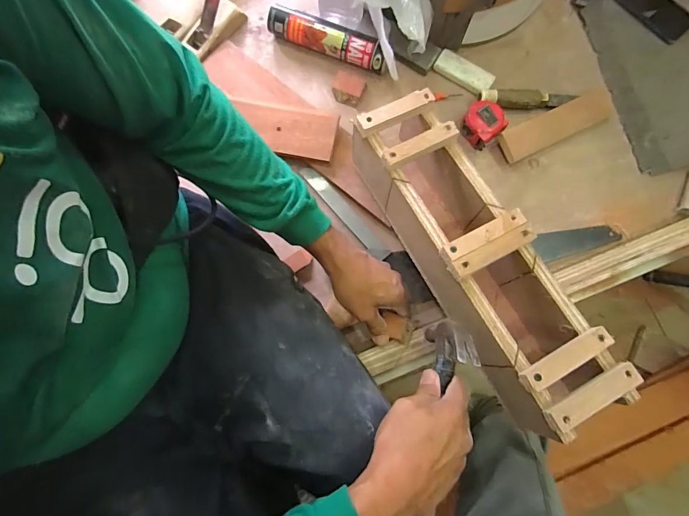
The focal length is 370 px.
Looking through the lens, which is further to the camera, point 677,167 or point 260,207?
point 677,167

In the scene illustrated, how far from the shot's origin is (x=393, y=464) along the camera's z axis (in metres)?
0.334

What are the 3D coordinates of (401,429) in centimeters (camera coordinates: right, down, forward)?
(5.5, 16.6, 35.3)

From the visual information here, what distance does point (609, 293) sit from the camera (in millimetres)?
952

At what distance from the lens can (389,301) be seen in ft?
1.532

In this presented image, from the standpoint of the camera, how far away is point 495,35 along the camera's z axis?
64.8 cm

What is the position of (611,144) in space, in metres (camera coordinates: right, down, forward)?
(0.446, -0.189, 0.611)

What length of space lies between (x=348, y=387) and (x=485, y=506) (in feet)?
0.997

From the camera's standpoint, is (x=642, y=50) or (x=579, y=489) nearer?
(x=642, y=50)

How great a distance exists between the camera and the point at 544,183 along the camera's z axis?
605mm

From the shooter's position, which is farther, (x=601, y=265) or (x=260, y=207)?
(x=601, y=265)

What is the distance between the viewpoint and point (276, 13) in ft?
1.987

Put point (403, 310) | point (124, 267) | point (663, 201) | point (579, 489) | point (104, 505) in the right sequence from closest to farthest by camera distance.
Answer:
point (124, 267), point (104, 505), point (403, 310), point (663, 201), point (579, 489)

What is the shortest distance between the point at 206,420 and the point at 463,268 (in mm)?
332

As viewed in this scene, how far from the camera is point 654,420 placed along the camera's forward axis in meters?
0.796

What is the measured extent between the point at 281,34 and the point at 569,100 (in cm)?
49.7

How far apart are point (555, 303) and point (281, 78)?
54.8 cm

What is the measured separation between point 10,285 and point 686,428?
115.0 centimetres

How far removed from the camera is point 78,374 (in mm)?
292

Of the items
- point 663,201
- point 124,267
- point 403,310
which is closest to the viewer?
point 124,267

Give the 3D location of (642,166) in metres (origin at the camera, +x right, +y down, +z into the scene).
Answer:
(0.495, -0.153, 0.608)

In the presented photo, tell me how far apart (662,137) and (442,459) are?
0.639 metres

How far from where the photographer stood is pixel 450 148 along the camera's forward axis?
46.7cm
